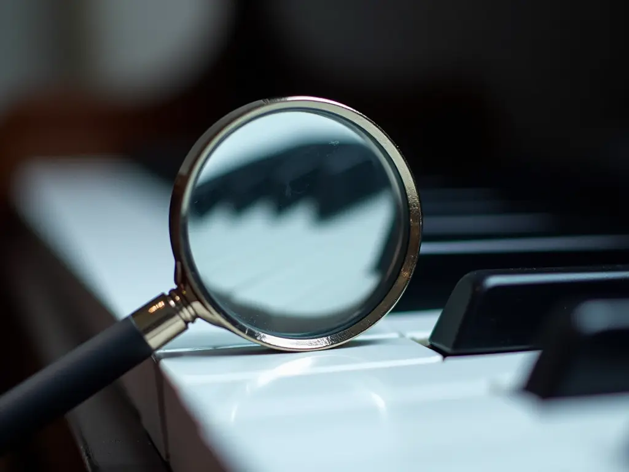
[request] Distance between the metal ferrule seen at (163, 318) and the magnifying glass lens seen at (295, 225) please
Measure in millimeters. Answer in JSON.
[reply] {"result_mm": 34}
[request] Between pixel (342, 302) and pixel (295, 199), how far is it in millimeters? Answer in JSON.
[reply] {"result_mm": 21}
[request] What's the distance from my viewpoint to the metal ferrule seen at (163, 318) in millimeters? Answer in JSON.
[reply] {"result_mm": 204}
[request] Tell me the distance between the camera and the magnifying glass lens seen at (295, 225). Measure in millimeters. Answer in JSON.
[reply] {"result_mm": 223}
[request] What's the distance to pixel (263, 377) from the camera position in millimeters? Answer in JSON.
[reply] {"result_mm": 195}
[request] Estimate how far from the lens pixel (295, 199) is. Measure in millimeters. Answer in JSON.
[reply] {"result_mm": 222}
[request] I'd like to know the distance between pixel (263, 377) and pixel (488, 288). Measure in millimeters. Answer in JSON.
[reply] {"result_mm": 43}
